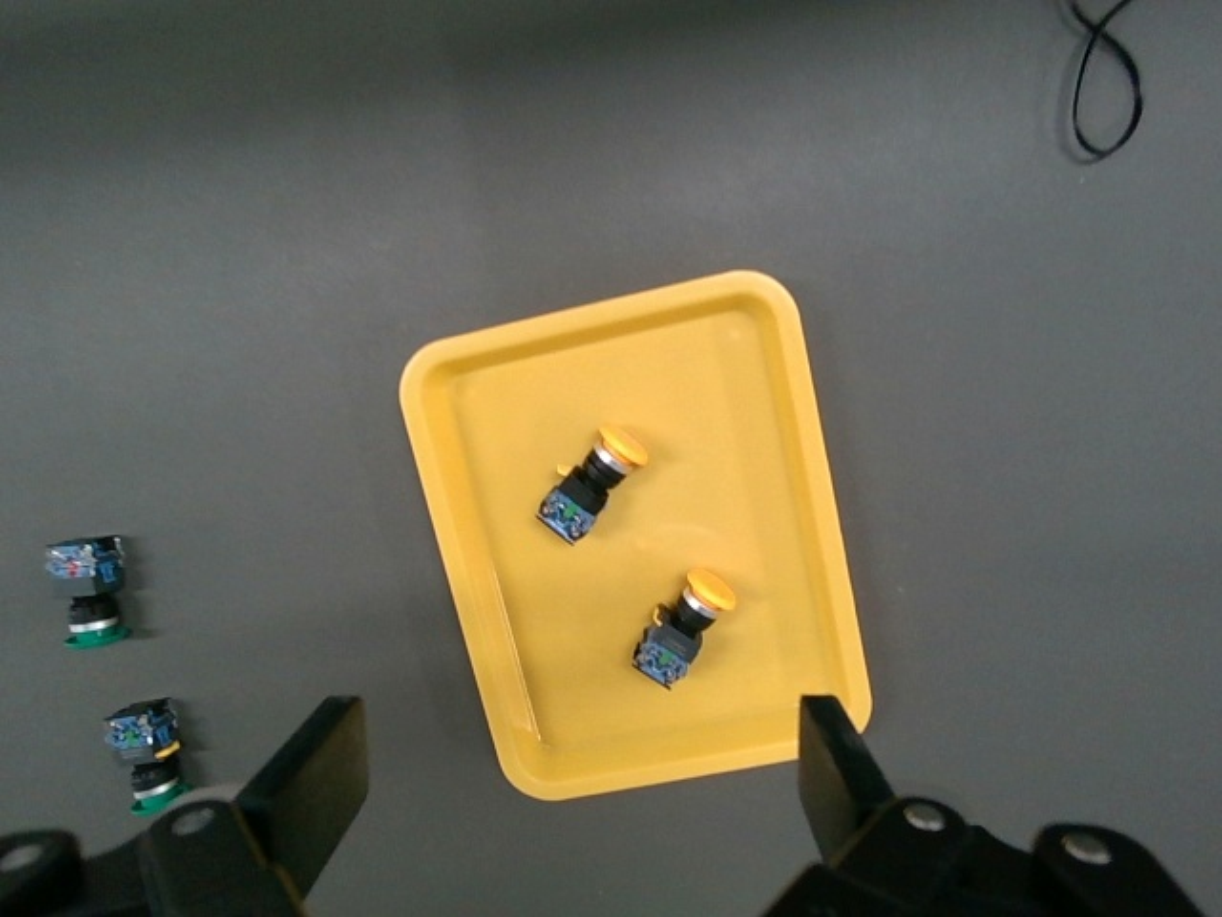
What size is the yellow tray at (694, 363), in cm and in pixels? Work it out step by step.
Real span ≈ 33.1 cm
Edge pixels: (587, 307), (697, 774)
Span in the image = √((697 − 587)² + (774 − 307)²) = 480 px
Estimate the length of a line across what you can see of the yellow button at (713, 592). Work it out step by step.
Real span ≈ 3.7 cm
Edge pixels: (688, 573), (732, 607)
Span in the image = √((732 − 688)² + (607 − 573)²) = 56 px
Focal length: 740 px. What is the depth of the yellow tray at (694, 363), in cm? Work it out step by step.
Depth = focal length × real span ÷ span in the image = 740 × 33.1 ÷ 480 = 51.0 cm
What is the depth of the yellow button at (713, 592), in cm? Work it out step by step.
Depth = focal length × real span ÷ span in the image = 740 × 3.7 ÷ 56 = 48.9 cm
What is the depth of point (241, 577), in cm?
55.2
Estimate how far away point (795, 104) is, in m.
0.47
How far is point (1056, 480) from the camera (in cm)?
49.7
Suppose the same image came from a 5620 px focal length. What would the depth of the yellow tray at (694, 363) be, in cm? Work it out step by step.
Depth = focal length × real span ÷ span in the image = 5620 × 33.1 ÷ 480 = 387.5 cm
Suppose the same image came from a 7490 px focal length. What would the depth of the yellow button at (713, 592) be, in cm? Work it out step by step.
Depth = focal length × real span ÷ span in the image = 7490 × 3.7 ÷ 56 = 494.9 cm
